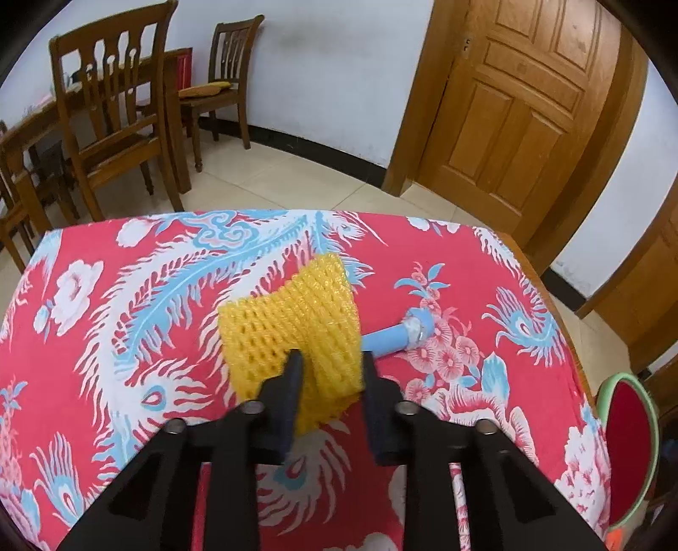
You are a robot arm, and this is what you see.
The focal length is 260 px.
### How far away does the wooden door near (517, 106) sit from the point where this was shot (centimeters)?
79.4

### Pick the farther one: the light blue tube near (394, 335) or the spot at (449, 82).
spot at (449, 82)

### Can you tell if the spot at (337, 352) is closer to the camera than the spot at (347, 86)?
yes

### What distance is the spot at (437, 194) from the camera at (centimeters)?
138.9

